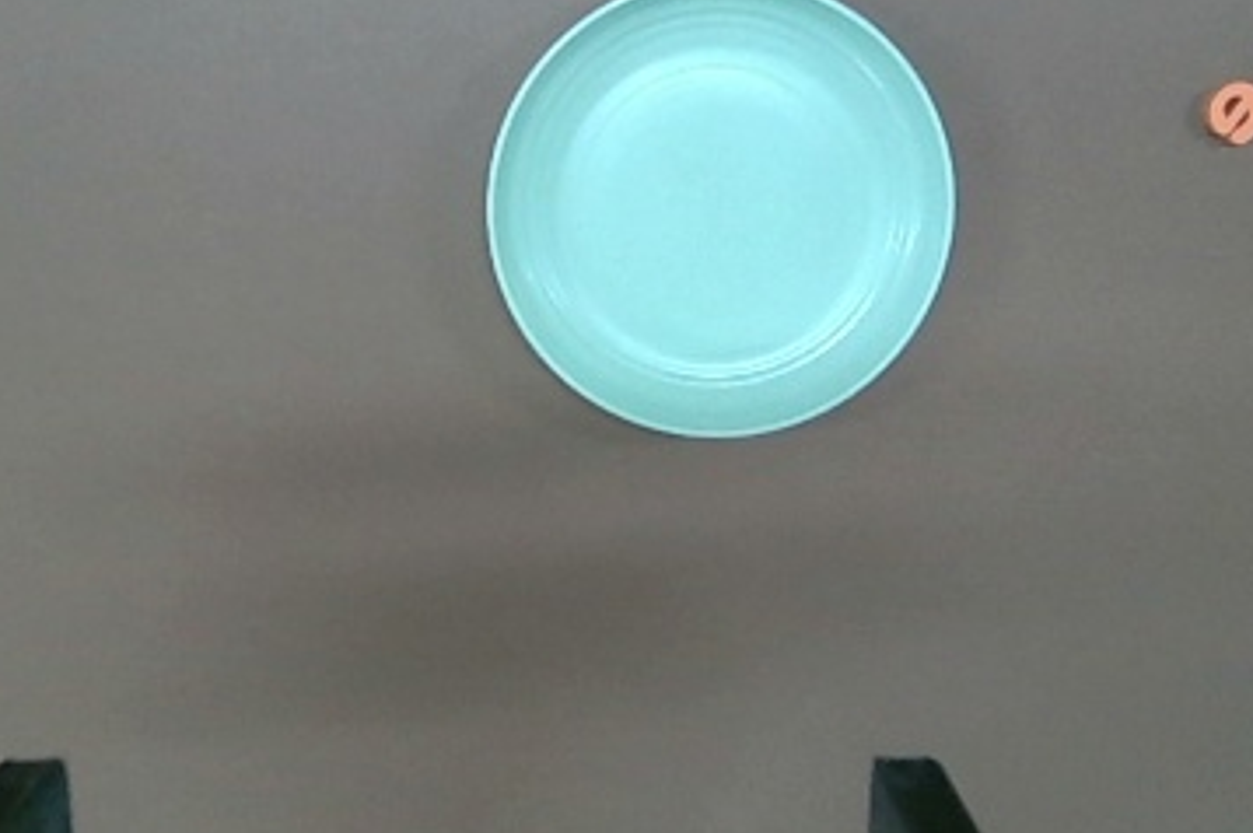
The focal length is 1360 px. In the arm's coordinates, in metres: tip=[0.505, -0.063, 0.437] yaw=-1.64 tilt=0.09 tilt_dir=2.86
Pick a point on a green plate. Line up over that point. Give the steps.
Green plate: at (719, 204)
Going straight down, the gripper lands at: (555, 248)
Offset right in the image ~ 0.071 m
Offset up in the image ~ 0.018 m
Image right, in the arm's axes = (cos(yaw), sin(yaw)) = (cos(-1.64), sin(-1.64)) = (-0.069, -0.998)
Image up, in the arm's axes = (-sin(yaw), cos(yaw)) = (0.998, -0.069)
Move = offset right * image right + offset up * image up = 0.071 * (-0.069, -0.998) + 0.018 * (0.998, -0.069) = (0.013, -0.072) m
New position = tip + move = (0.505, -0.063) + (0.013, -0.072) = (0.518, -0.135) m
Distance to move = sqrt(0.013**2 + (-0.072)**2) = 0.073 m
Lined up before moving (within 0.02 m)? 0.073 >= 0.02, so no
